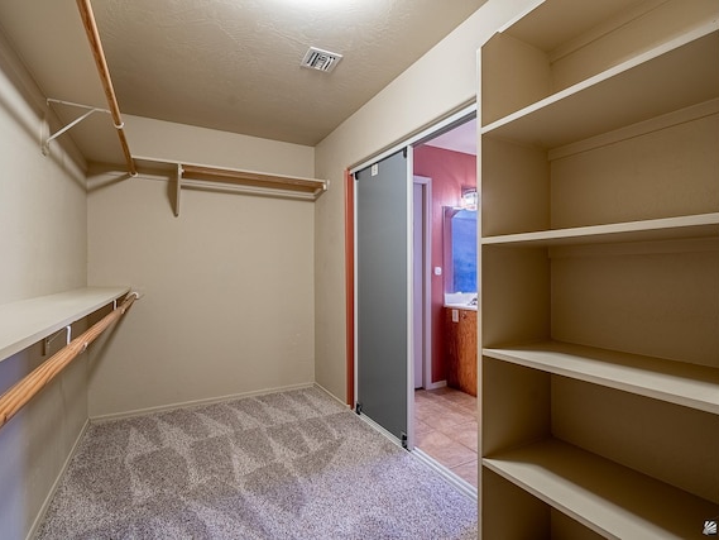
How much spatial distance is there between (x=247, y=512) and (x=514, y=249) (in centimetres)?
172

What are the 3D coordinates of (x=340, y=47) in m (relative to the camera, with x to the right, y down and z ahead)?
(-0.11, -1.24, 1.95)

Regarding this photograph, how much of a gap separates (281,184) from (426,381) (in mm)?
2383

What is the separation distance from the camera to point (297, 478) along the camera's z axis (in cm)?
194

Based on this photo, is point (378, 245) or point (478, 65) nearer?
point (478, 65)

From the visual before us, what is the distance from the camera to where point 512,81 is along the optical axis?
1.29m

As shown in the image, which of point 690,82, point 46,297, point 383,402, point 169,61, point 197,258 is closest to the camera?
point 690,82

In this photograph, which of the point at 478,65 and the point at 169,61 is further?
the point at 169,61

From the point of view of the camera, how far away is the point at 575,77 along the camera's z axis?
130 centimetres

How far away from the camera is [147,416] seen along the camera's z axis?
9.08 feet

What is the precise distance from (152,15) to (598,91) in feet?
6.44

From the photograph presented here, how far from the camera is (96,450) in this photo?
88.0 inches

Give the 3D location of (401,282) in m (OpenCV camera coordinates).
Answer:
(0.28, 0.08, 2.34)

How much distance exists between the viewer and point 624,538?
838 millimetres

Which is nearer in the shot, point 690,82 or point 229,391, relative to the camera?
point 690,82

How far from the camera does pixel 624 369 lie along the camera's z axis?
984 millimetres

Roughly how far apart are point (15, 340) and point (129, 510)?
1494 millimetres

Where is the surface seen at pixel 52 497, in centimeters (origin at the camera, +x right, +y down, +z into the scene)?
(-154, 114, 176)

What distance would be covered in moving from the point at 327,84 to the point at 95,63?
1.35m

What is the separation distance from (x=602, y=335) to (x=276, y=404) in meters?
2.54

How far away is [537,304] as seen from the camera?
1362 millimetres

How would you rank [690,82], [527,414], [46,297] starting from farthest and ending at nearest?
1. [46,297]
2. [527,414]
3. [690,82]

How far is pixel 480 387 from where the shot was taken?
124cm
